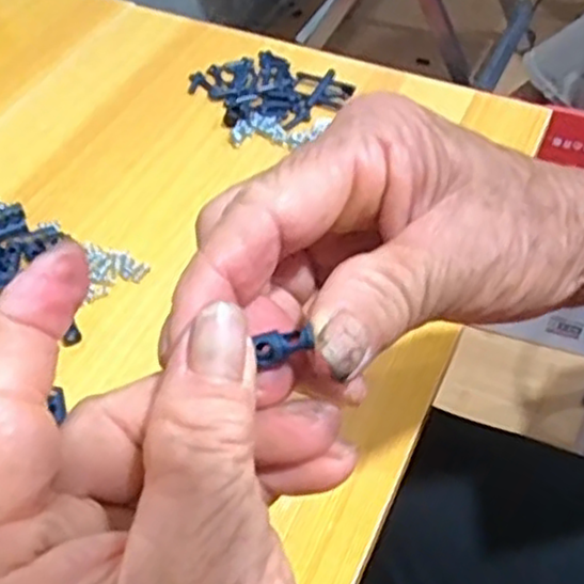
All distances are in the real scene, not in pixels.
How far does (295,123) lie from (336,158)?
0.271 meters

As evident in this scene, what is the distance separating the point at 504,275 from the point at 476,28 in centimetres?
141.2

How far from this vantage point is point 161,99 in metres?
0.475

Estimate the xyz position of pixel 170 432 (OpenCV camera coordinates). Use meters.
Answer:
(-0.026, 0.030, 0.165)

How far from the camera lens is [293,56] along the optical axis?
0.499m

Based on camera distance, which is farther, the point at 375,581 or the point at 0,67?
the point at 0,67

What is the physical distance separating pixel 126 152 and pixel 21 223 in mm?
77

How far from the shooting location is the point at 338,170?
0.196 metres

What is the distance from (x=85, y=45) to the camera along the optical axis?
518 millimetres

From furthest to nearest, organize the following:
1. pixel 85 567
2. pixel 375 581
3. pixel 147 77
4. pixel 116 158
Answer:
pixel 147 77
pixel 116 158
pixel 375 581
pixel 85 567

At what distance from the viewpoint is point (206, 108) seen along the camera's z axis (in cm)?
46.9

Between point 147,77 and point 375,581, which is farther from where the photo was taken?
point 147,77

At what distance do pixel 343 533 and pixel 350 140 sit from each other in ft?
0.534

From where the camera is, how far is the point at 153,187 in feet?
1.411

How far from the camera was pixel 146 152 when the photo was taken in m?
0.447

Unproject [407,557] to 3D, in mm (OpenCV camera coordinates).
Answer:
(59, 136, 390)

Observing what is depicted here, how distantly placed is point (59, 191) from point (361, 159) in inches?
10.56

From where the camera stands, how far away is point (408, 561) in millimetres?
390

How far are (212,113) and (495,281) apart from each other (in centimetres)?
30.4

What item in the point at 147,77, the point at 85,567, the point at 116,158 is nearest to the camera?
the point at 85,567

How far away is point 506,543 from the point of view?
378 millimetres

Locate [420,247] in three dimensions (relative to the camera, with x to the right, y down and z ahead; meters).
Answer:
(0.033, -0.012, 0.196)
